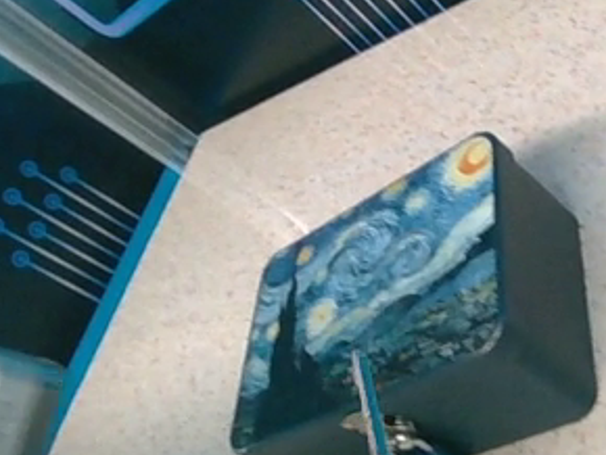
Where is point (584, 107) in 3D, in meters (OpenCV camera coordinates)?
(0.167, -0.071, 0.470)

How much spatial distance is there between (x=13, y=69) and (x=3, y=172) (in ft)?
0.385

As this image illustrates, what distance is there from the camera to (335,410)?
0.371 metres

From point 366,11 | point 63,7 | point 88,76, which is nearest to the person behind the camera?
point 366,11

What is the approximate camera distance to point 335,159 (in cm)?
67.6

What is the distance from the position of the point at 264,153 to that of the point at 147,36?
20.3cm

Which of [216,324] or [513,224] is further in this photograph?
[216,324]

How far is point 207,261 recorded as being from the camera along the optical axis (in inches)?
29.89

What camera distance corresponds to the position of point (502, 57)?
56.9 centimetres

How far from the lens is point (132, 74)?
95.7 cm

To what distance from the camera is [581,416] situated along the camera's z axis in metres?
0.354

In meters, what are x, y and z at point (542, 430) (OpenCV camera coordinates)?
(0.110, 0.093, 0.366)

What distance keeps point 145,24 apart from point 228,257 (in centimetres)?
29.3

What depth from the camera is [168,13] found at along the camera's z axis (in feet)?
2.765

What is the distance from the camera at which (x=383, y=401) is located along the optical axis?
35.7 centimetres

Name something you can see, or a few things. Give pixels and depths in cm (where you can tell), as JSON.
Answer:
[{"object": "thin silvery key", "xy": [375, 414]}, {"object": "box", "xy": [414, 280], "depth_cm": 37.7}]

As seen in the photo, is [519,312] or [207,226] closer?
[519,312]

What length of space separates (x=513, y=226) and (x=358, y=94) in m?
0.375
